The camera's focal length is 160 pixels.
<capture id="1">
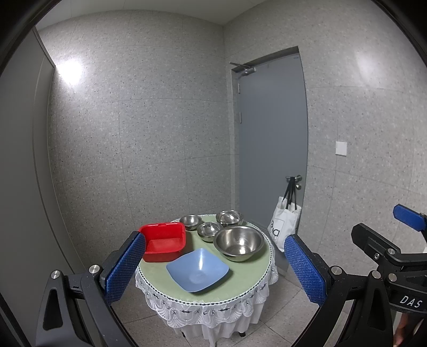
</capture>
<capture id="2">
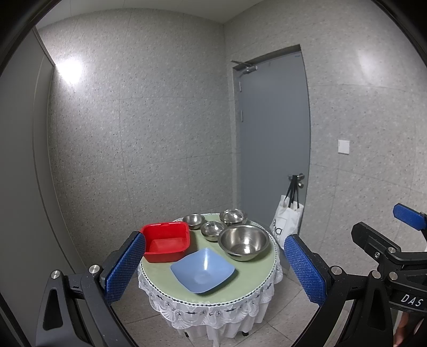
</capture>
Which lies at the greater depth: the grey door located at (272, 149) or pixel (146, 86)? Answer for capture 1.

the grey door located at (272, 149)

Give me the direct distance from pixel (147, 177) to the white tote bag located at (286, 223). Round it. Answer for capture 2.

5 feet

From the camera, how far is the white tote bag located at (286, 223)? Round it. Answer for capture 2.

6 feet

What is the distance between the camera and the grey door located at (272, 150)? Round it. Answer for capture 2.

6 feet

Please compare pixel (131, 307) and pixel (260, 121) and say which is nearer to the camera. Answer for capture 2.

pixel (131, 307)

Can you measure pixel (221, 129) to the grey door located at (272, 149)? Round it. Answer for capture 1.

2 feet

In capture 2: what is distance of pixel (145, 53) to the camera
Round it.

4 feet

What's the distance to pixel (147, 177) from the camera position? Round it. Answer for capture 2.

5 feet

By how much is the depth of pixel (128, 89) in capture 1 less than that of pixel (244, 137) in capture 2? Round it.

3 feet

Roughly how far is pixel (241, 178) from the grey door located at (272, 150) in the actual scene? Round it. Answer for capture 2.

2 feet

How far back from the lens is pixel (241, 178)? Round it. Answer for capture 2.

7 feet

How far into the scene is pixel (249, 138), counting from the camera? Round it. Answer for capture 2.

6 feet

